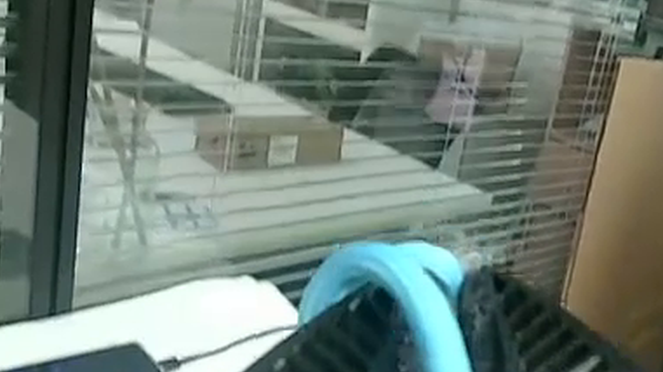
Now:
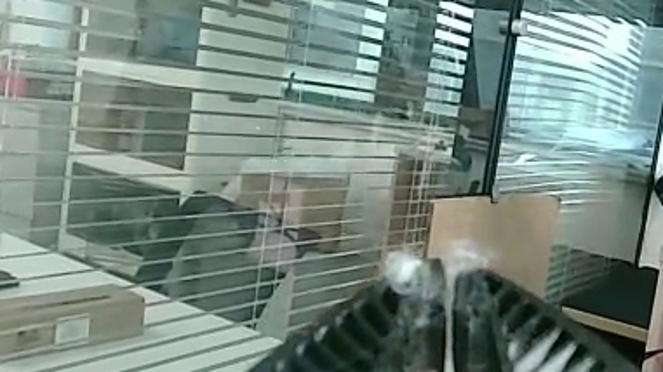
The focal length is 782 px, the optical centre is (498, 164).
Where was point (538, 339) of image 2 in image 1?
on the gripper
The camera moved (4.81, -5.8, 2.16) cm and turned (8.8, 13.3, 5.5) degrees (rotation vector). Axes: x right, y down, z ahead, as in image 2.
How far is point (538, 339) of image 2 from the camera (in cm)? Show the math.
Match in image 1: it moves with the camera, so can't triangulate
Depth by eye ≈ 11.3 cm
